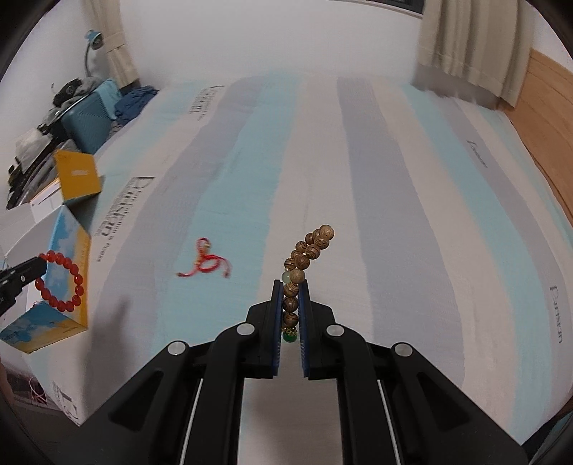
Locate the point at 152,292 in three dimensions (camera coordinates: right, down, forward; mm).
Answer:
(-220, 94, 287)

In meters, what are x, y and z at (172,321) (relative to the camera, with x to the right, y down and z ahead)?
(-0.171, 0.125, 0.262)

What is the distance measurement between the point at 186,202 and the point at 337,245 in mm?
304

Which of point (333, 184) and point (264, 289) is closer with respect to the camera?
point (264, 289)

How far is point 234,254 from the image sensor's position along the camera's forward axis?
330mm

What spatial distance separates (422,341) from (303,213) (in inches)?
11.00

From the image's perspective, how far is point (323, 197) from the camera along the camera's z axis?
403mm

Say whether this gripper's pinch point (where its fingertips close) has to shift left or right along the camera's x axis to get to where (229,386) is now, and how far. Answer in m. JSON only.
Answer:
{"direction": "left", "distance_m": 0.018}

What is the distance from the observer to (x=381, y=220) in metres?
0.362

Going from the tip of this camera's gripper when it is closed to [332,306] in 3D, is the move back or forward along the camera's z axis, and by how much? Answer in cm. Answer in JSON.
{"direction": "forward", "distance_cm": 14.7}

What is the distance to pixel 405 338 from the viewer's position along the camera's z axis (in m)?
0.239

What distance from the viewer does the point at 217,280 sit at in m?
0.302

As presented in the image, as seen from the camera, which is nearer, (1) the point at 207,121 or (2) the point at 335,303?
(2) the point at 335,303

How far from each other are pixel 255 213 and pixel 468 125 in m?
0.925

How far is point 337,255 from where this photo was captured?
1.063 ft

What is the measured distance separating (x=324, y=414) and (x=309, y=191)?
14.37 inches

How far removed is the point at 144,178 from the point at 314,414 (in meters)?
0.617

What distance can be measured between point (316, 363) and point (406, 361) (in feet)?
0.096

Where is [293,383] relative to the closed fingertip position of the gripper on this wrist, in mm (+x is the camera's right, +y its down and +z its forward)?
(0, 142, 88)

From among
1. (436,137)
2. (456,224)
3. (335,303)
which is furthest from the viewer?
(436,137)

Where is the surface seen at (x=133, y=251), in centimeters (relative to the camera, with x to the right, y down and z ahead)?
(-30.0, 3.4, 33.5)

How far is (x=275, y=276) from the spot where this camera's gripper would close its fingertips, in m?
0.180

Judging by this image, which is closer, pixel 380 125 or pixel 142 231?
pixel 142 231

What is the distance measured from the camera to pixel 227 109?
0.672 meters

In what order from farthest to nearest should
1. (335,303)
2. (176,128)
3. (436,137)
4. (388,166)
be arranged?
(176,128) > (436,137) > (388,166) > (335,303)

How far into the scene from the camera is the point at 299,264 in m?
0.109

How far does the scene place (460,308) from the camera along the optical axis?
25.2 cm
